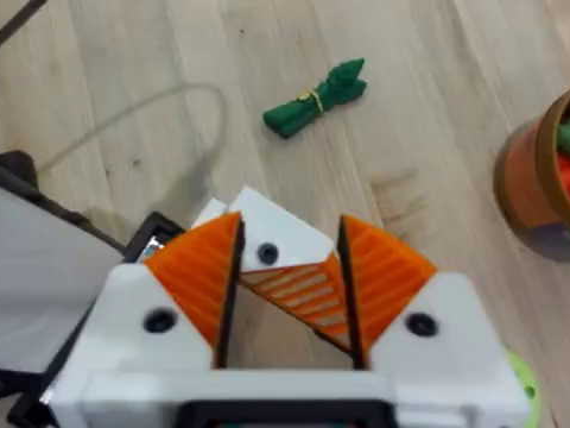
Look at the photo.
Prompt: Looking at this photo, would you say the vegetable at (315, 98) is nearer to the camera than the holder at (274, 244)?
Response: Nope

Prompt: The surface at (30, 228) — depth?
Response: 0.145 metres

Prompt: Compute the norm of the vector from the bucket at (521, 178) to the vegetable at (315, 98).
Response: 0.185 metres

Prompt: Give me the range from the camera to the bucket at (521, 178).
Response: 0.351 metres

